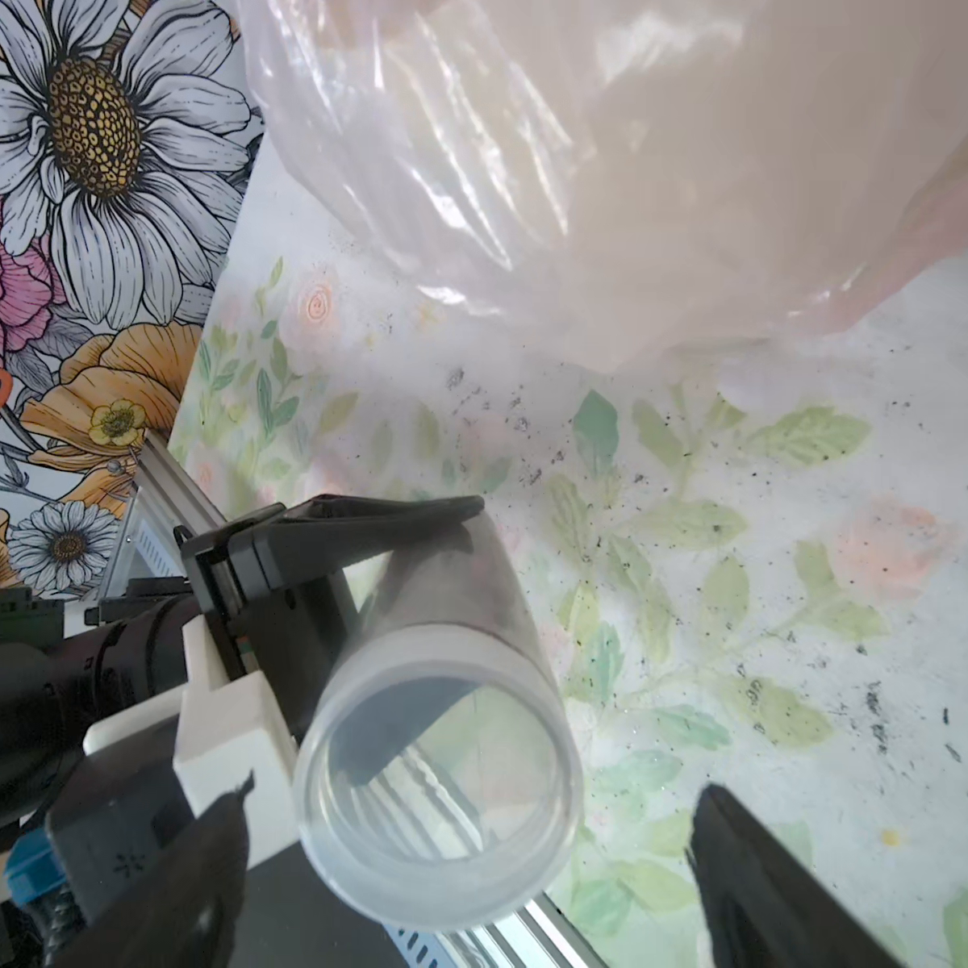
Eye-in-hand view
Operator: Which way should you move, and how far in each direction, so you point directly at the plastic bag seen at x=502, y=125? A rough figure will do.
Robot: Right: 0.01 m, up: 0.10 m
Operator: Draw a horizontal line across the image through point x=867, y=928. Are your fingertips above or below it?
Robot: Above
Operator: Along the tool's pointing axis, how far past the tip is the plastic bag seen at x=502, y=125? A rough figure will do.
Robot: 0.05 m
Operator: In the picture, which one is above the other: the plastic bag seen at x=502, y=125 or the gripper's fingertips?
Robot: The plastic bag seen at x=502, y=125
